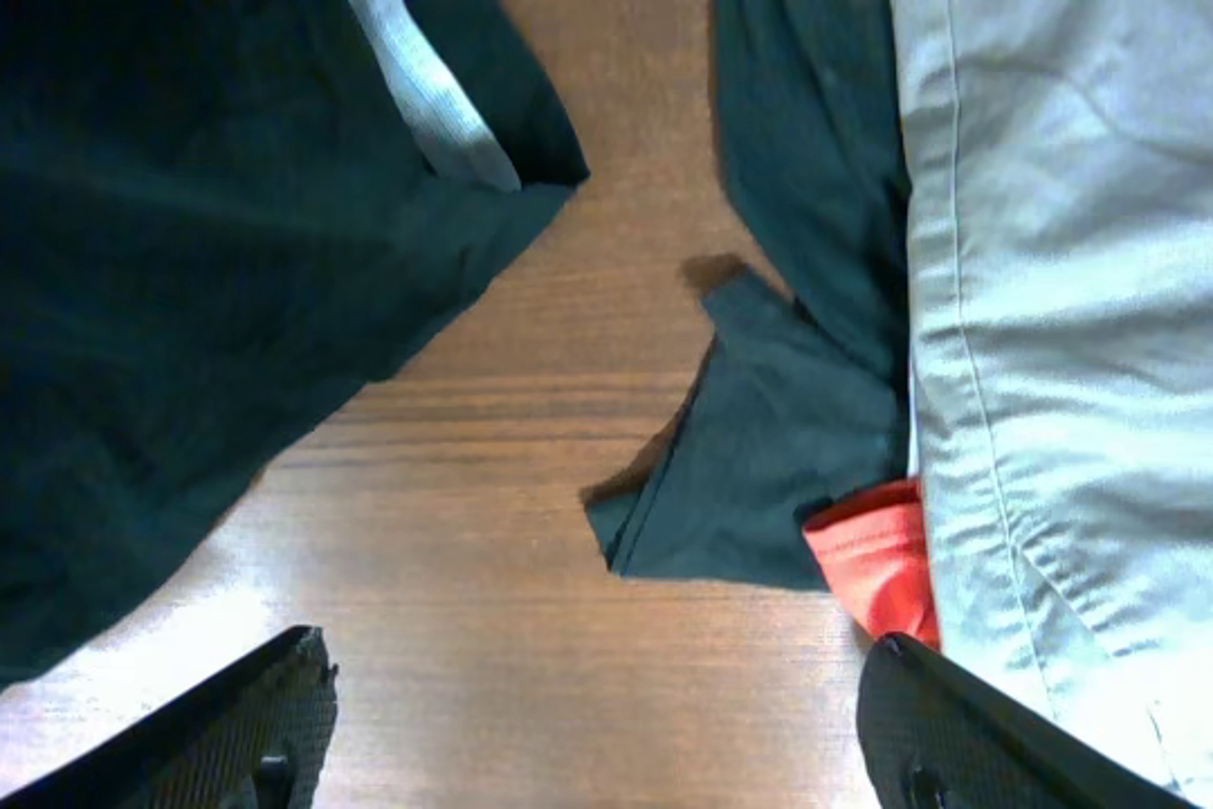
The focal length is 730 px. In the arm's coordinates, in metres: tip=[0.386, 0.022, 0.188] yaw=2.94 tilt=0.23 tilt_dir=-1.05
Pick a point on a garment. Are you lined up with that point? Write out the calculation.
Garment: pixel (185, 243)
Spot straight below the gripper: (677, 364)
Gap right in the picture ≈ -0.210 m
Gap up in the picture ≈ 0.044 m
Picture right, in the arm's axes = (cos(yaw), sin(yaw)) = (cos(2.94), sin(2.94)) = (-0.980, 0.200)
Picture up, in the arm's axes = (-sin(yaw), cos(yaw)) = (-0.200, -0.980)
Move = gap right × picture right + gap up × picture up = -0.210 × (-0.980, 0.200) + 0.044 × (-0.200, -0.980) = (0.197, -0.085) m
Goal = tip + move = (0.386, 0.022) + (0.197, -0.085) = (0.583, -0.063) m
Distance to move = √(0.197² + (-0.085)²) = 0.215 m
Lined up (within 0.02 m)? 0.215 ≥ 0.02, so no
